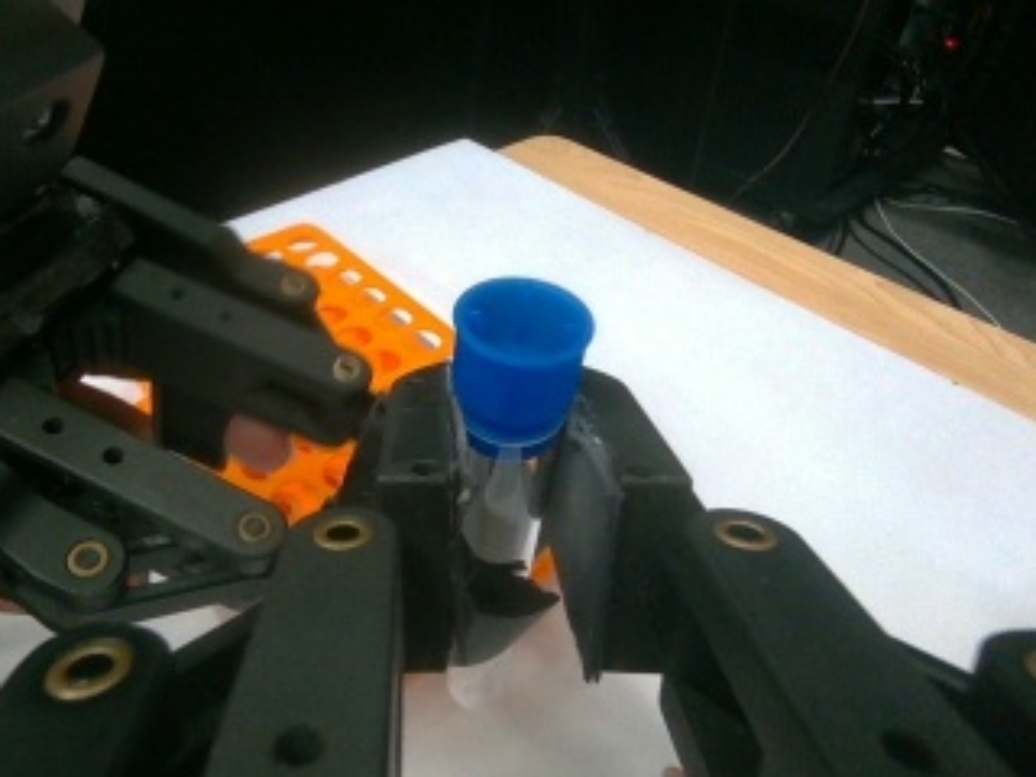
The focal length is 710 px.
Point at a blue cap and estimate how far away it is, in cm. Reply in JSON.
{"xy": [522, 322], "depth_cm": 7.3}
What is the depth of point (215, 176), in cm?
111.1
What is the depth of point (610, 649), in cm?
7.7
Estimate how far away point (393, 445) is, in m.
0.07
